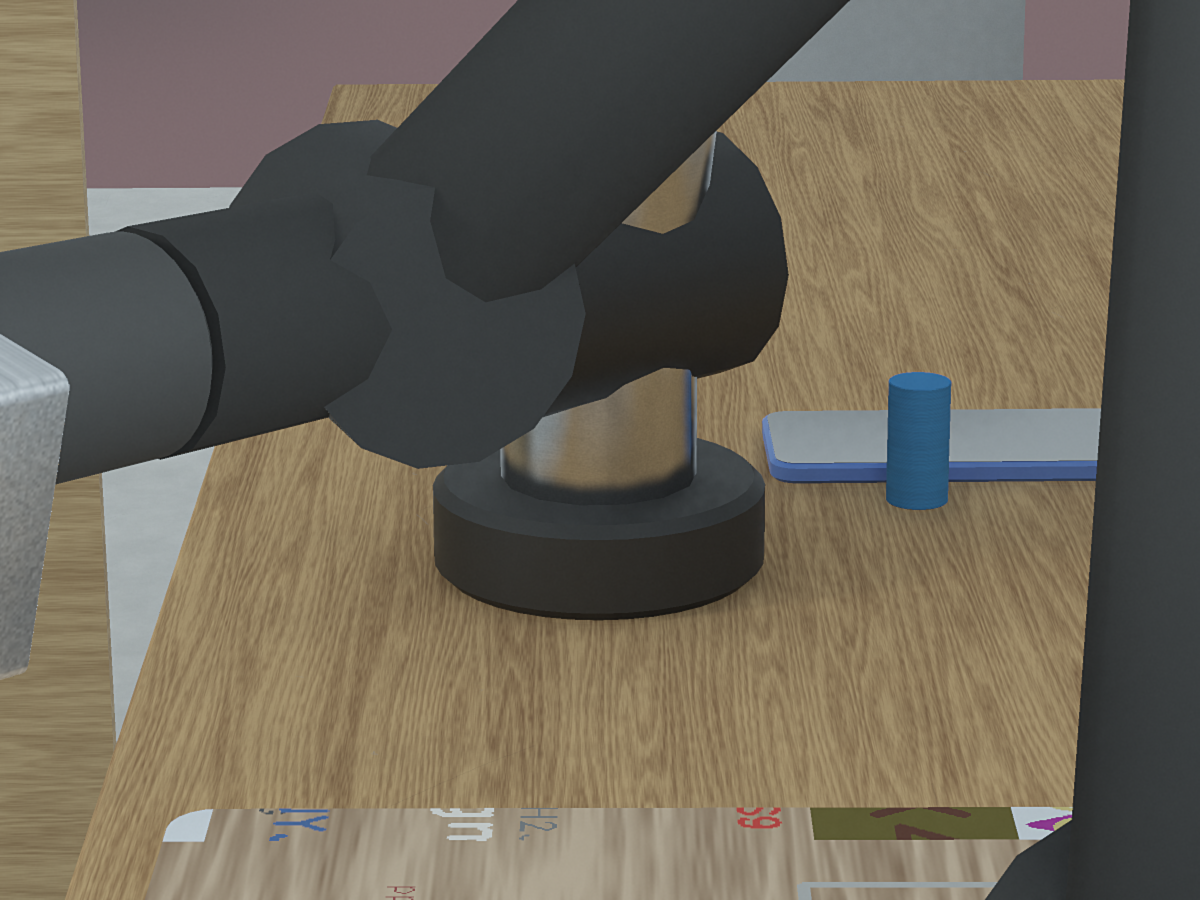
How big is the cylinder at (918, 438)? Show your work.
Actual span ≈ 5.2 cm
Edges: (916, 509), (920, 372)
Span in the image = √((920 - 916)² + (509 - 372)²) = 137 px
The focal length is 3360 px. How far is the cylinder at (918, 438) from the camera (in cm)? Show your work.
Distance from the camera = focal length × actual span / span in the image = 3360 × 5.2 / 137 = 127.5 cm
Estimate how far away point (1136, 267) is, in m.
0.590
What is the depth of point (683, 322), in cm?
115.9
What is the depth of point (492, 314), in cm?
67.0
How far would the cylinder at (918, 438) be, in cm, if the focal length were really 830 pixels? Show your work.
Distance from the camera = focal length × actual span / span in the image = 830 × 5.2 / 137 = 31.5 cm
